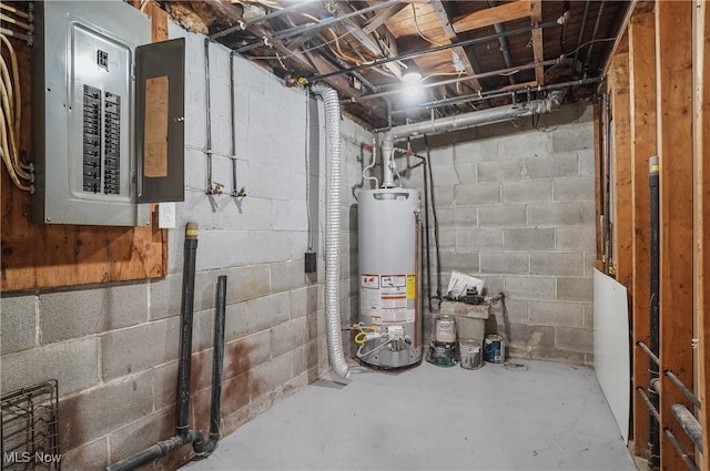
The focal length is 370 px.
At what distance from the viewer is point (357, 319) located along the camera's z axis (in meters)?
3.47

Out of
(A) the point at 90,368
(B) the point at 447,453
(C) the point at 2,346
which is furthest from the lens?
(B) the point at 447,453

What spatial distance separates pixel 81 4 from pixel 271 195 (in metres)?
1.32

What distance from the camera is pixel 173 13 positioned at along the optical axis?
183 centimetres

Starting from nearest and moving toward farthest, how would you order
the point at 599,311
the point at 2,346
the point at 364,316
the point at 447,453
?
1. the point at 2,346
2. the point at 447,453
3. the point at 599,311
4. the point at 364,316

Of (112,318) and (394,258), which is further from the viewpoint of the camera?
(394,258)

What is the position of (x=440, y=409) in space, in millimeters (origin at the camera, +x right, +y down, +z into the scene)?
(547, 1109, 2385)

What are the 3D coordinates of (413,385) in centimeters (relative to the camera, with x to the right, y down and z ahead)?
(43, 111, 278)

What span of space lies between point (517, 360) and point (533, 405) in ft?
2.99

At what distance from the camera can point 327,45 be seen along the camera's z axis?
2.44 meters

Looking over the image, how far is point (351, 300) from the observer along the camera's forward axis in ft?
11.2

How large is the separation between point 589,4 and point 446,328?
2.38m

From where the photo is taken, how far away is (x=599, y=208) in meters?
3.03

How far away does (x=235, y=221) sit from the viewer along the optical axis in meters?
2.17

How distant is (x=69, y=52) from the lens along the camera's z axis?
129 cm

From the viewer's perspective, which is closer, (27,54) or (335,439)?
(27,54)

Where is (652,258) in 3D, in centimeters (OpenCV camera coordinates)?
(131, 10, 165)

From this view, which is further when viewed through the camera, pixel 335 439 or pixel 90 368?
pixel 335 439

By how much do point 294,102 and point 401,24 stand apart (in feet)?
2.90

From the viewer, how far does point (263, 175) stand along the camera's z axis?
7.83 feet

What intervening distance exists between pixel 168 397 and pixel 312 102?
2.18 m

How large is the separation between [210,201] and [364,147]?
2.00 meters

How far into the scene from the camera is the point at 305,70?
2582mm
